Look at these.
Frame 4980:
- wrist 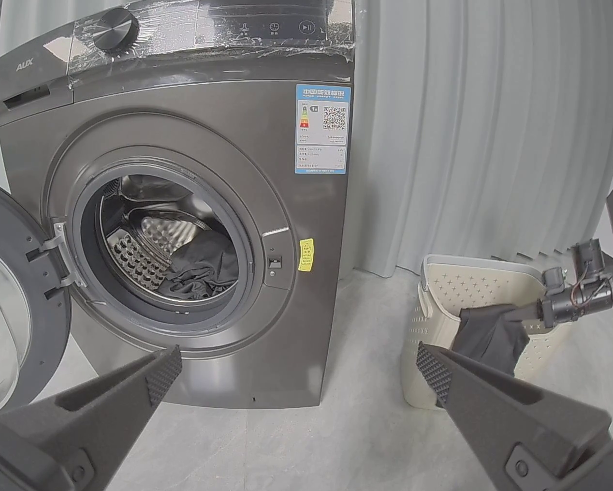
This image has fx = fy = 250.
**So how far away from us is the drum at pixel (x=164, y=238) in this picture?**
664 millimetres.

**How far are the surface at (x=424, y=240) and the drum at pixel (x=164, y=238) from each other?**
1030 millimetres.

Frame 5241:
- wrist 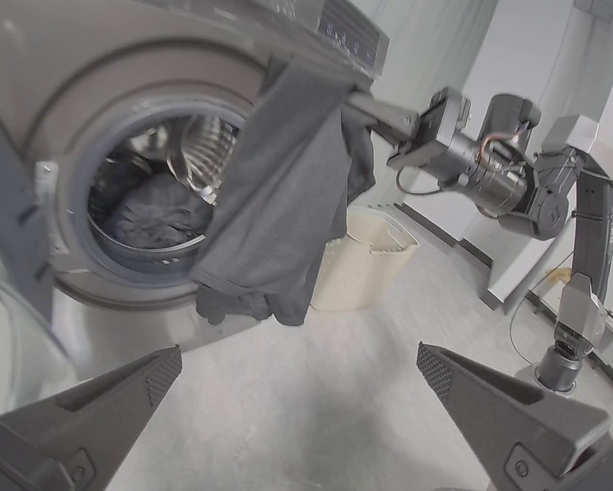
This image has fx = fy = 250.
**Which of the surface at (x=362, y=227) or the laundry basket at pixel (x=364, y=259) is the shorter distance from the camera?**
The laundry basket at pixel (x=364, y=259).

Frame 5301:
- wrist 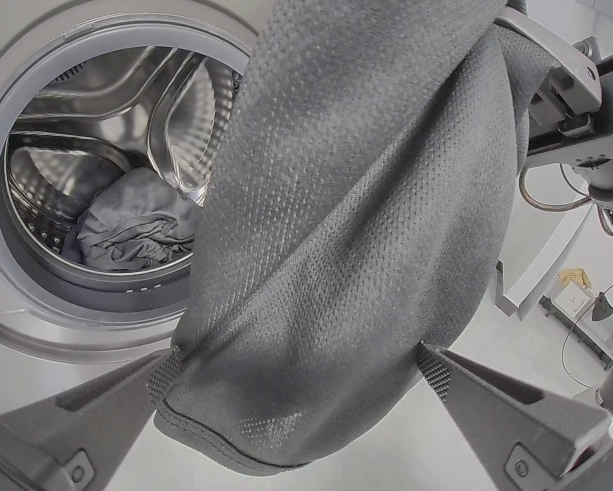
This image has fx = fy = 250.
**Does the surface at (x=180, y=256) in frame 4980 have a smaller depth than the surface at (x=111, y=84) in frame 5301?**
No.

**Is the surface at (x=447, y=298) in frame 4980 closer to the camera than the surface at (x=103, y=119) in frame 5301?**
No.

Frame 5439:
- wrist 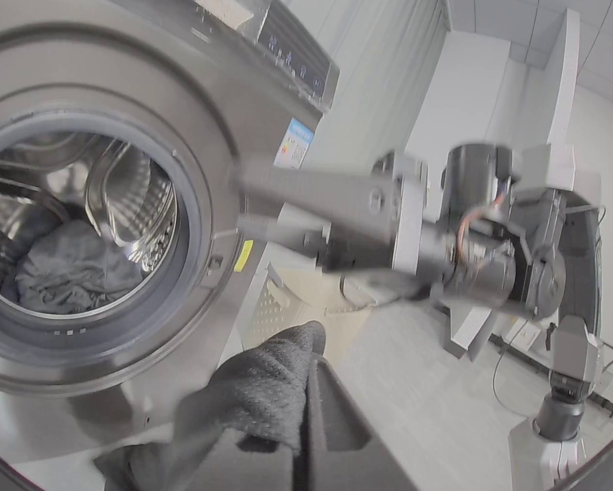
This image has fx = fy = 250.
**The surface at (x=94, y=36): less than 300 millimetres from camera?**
Yes.

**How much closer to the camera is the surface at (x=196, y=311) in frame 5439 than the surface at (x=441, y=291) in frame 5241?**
1088 millimetres.

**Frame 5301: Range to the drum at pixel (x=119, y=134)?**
343 millimetres.

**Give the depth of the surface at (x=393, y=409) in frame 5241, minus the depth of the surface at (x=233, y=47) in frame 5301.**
565 millimetres.

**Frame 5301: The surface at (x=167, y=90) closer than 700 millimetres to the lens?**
Yes.

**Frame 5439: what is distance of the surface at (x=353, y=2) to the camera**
921 millimetres.

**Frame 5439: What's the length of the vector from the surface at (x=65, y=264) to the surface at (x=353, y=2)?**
1546 millimetres.

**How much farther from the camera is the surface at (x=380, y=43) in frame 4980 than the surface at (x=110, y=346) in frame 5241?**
318 millimetres.

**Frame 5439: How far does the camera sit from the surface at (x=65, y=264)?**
304 millimetres.

